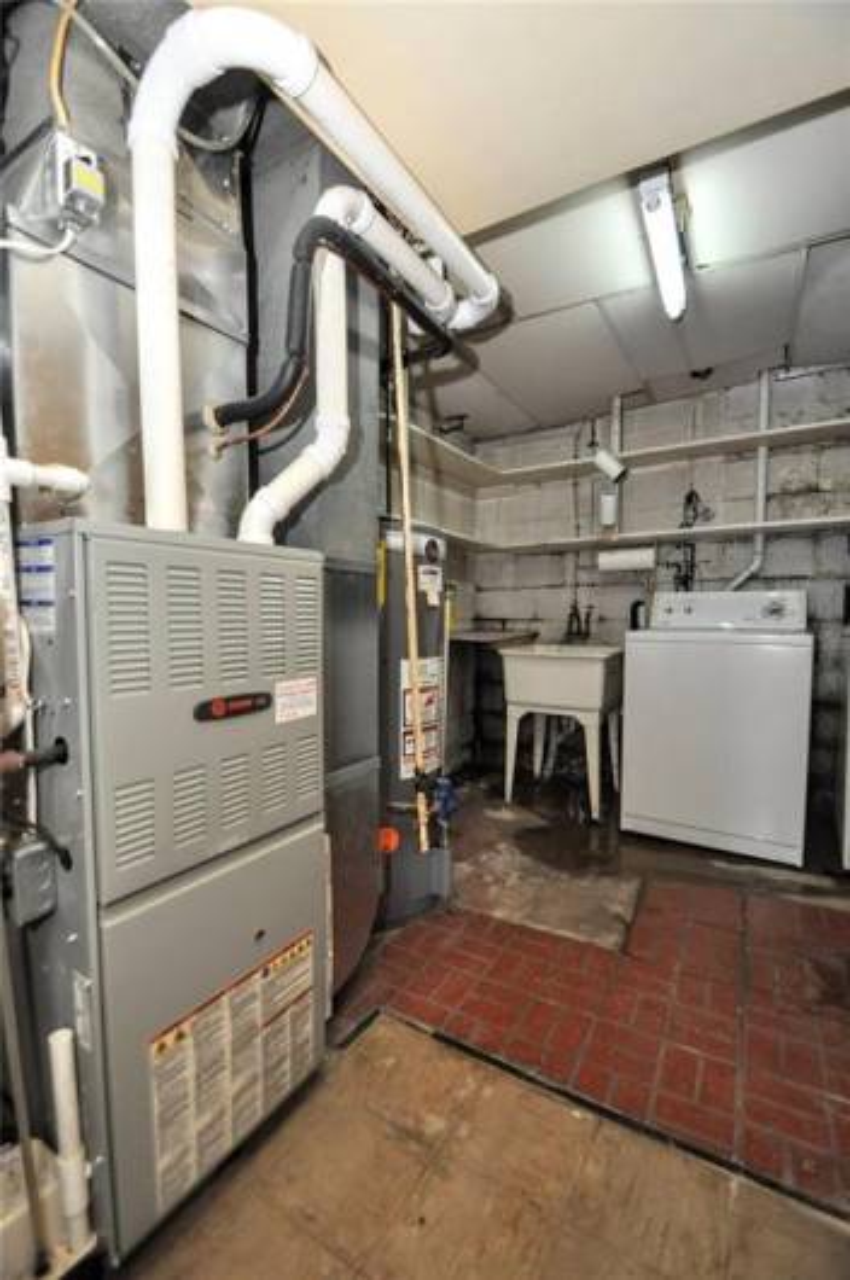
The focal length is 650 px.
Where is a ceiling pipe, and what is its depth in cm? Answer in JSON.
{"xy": [759, 486], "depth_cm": 288.2}
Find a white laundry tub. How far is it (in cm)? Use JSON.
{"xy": [563, 696], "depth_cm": 289.3}
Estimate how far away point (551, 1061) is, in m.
1.538
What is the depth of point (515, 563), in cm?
367.1
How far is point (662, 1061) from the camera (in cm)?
154.2
